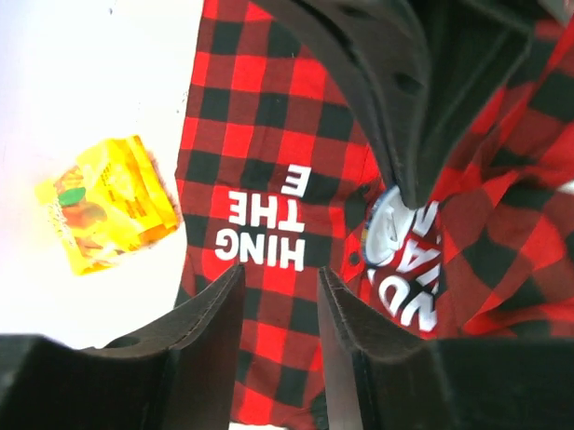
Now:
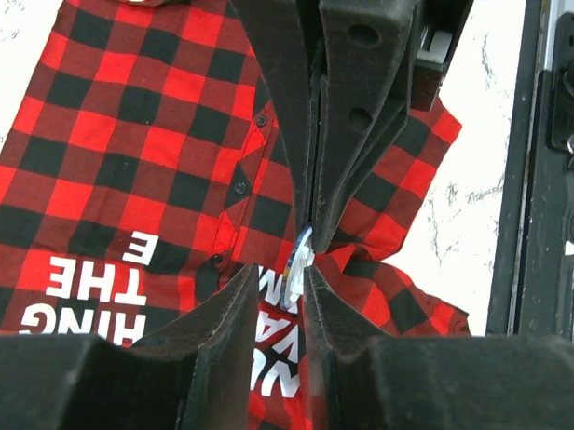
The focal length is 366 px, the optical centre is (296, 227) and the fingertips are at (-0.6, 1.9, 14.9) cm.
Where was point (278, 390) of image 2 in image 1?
[416, 322]
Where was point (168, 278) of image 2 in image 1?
[320, 208]
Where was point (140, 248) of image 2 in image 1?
[295, 181]
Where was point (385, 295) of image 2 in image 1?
[559, 230]
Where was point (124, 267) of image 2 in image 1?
[283, 198]
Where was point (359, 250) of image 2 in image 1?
[524, 178]
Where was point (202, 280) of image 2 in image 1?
[351, 210]
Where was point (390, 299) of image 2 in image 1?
[567, 234]
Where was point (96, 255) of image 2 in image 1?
[261, 188]
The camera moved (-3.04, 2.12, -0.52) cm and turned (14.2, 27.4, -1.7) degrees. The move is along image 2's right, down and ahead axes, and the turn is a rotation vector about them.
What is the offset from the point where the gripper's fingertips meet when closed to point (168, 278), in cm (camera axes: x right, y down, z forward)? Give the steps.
Match in image 1: (320, 208)
Lens distortion: small
Corrected for the turn = (320, 208) rotated by (-14.2, -27.4, 1.7) degrees = (133, 302)
Shift in x = 133 - 168 = -35 px
Pixels from centre = 133 - 296 = -163 px
Depth = (focal length * move right - pixels from centre * move ahead) / shift = (366 * (-3.04) - (-163) * (-0.52)) / (-35) = (-1112.64 - 84.76) / (-35) = -1197.4 / (-35) = 34.2 cm
Right of the camera = (x - centre x) * depth / focal length = (168 - 296) * 34.2 / 366 = -12.0 cm
Down from the camera = (y - centre y) * depth / focal length = (278 - 227) * 34.2 / 366 = 4.8 cm
Offset = (right, down, depth) - fingertips = (-12.0, 4.8, 34.2) - (-0.6, 1.9, 14.9) = (-11.4, 2.9, 19.3) cm
Between the fingers? no
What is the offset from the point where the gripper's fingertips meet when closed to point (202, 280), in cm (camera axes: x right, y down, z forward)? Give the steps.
Match in image 1: (351, 210)
Lens distortion: small
Corrected for the turn = (351, 210) rotated by (-14.2, -27.4, 1.7) degrees = (168, 304)
Shift in x = 168 - 202 = -34 px
Pixels from centre = 168 - 296 = -128 px
Depth = (focal length * move right - pixels from centre * move ahead) / shift = (366 * (-3.04) - (-128) * (-0.52)) / (-34) = (-1112.64 - 66.56) / (-34) = -1179.2 / (-34) = 34.7 cm
Right of the camera = (x - centre x) * depth / focal length = (202 - 296) * 34.7 / 366 = -8.9 cm
Down from the camera = (y - centre y) * depth / focal length = (280 - 227) * 34.7 / 366 = 5.0 cm
Offset = (right, down, depth) - fingertips = (-8.9, 5.0, 34.7) - (-0.6, 1.9, 14.9) = (-8.3, 3.1, 19.8) cm
Between the fingers? no
